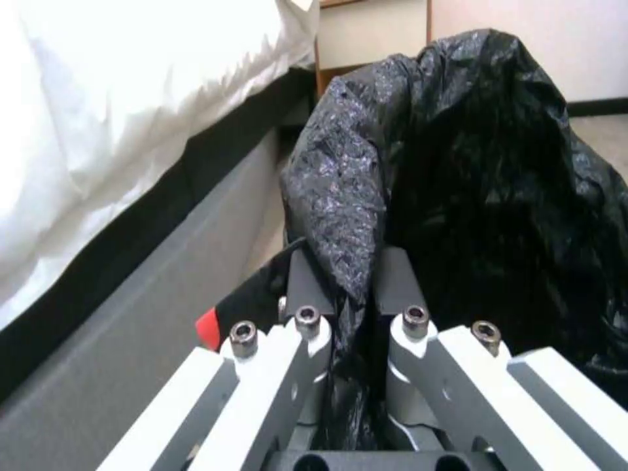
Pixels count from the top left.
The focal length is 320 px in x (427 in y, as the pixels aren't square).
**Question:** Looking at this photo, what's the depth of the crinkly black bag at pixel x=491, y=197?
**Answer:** 18.4 cm

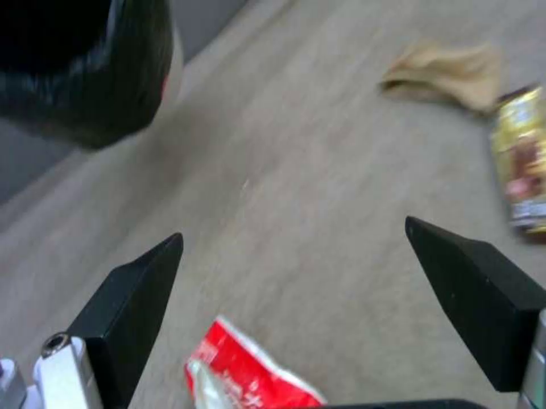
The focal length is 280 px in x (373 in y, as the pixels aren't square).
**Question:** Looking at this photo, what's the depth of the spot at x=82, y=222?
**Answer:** 55.5 cm

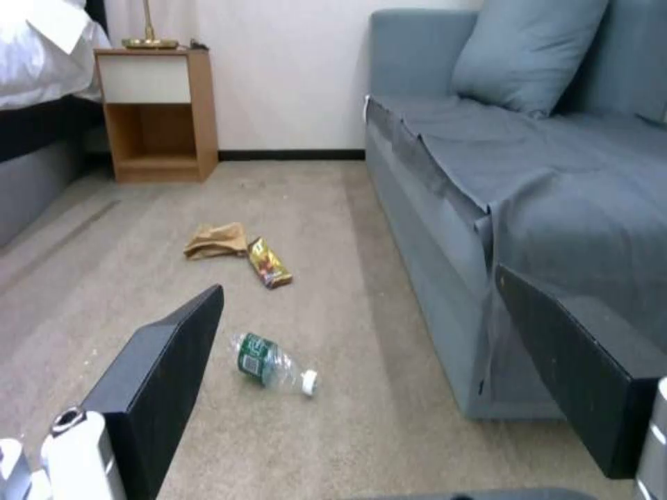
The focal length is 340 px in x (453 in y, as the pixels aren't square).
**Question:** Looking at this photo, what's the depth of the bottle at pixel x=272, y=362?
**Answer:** 63.7 cm

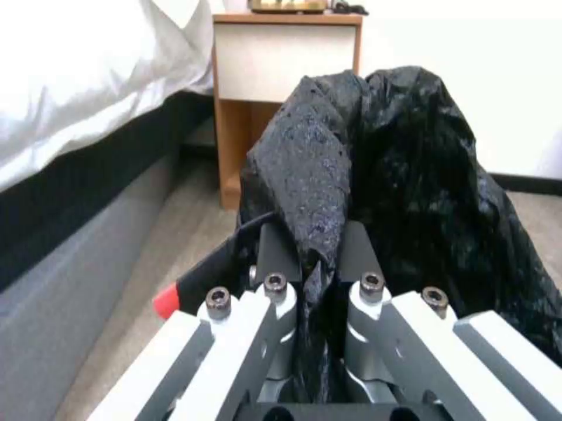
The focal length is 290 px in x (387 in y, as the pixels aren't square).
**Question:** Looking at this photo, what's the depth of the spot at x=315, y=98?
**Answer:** 13.8 cm

